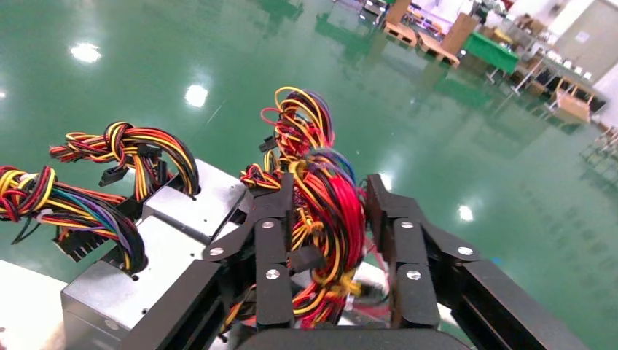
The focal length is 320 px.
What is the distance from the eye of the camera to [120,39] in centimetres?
198.1

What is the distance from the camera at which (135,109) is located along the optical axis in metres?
1.621

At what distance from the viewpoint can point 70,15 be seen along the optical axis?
1.963 meters

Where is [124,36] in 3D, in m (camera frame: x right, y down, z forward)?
(-1.196, -0.916, 2.022)

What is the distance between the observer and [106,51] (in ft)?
6.057

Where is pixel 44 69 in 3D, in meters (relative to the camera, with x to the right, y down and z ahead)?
(-1.339, -0.548, 1.582)

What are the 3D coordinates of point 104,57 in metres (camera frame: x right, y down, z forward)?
(-1.188, -0.698, 1.810)

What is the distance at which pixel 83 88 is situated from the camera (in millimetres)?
1589

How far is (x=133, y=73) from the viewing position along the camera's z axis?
1.801 meters

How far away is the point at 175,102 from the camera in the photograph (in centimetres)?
176.1

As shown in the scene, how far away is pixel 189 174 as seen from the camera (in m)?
0.283

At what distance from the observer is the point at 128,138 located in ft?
0.907
